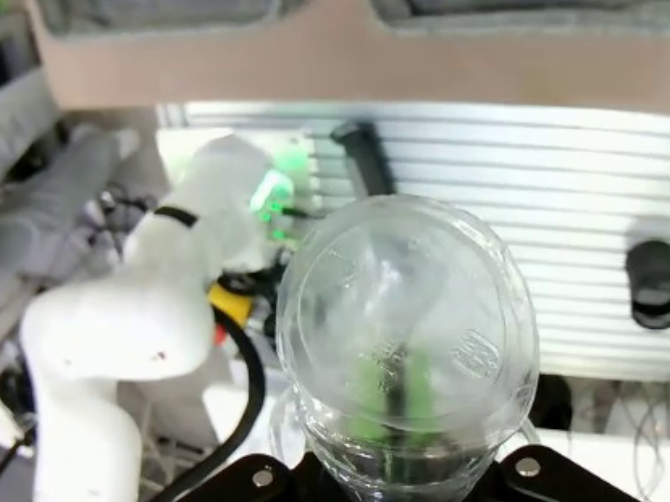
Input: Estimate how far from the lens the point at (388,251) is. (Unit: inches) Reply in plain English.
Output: Seen from the camera, the point at (388,251) lies at a depth of 4.1 in.
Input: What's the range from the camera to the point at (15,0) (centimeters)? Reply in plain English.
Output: The point at (15,0) sits 161.6 cm from the camera.
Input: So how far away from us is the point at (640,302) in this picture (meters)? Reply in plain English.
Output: The camera is separated from the point at (640,302) by 0.712 m.
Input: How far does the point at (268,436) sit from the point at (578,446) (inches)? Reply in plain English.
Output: Measured point to point, the point at (578,446) and the point at (268,436) are 21.1 in apart.
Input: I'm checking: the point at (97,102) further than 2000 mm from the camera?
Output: No
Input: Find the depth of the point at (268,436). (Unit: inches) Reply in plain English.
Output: The point at (268,436) sits 40.5 in from the camera.
